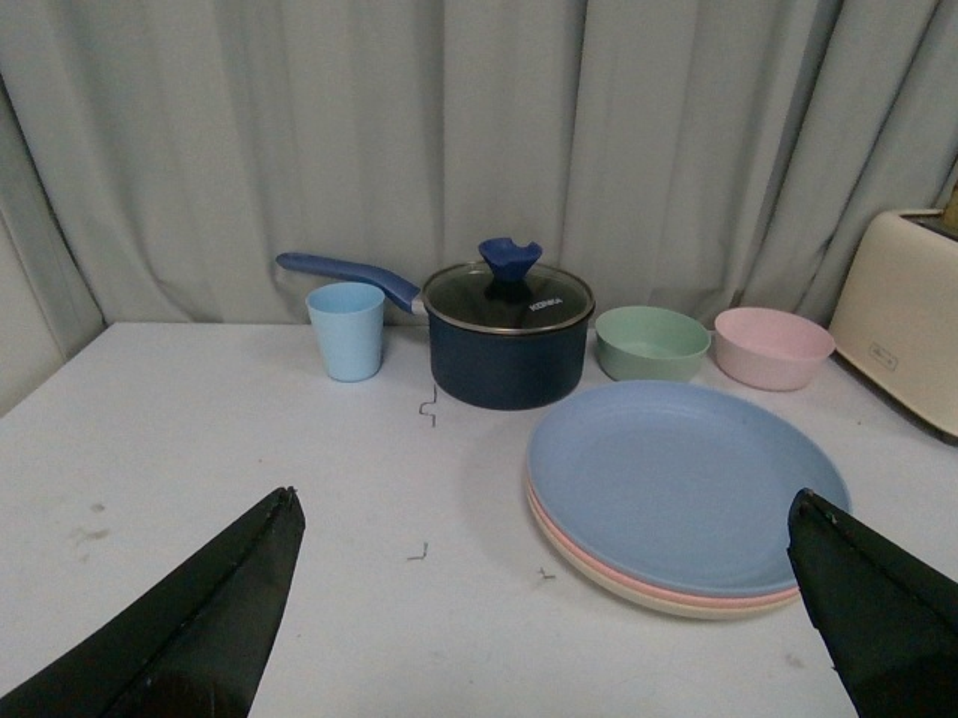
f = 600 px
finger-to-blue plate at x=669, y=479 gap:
40.5 centimeters
